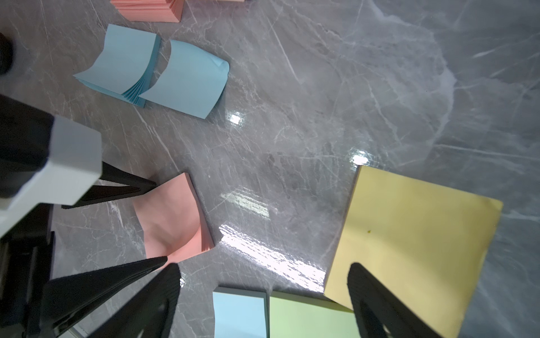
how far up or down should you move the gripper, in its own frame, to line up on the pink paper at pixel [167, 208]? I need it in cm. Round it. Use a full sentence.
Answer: The gripper's vertical error to the pink paper at pixel [167, 208], expressed in its own frame, is 4 cm down.
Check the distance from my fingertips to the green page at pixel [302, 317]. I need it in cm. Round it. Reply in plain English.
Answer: Straight-line range from the fingertips to the green page at pixel [302, 317]: 10 cm.
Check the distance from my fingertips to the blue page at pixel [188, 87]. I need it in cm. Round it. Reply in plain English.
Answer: Straight-line range from the fingertips to the blue page at pixel [188, 87]: 18 cm.
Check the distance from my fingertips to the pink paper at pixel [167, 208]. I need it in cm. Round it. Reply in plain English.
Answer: Straight-line range from the fingertips to the pink paper at pixel [167, 208]: 16 cm.
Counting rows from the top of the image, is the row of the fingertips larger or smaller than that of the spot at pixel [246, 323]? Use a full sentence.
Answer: The row number is smaller for the fingertips.
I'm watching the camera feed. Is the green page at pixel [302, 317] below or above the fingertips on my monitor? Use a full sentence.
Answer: In the frame, the green page at pixel [302, 317] is below the fingertips.
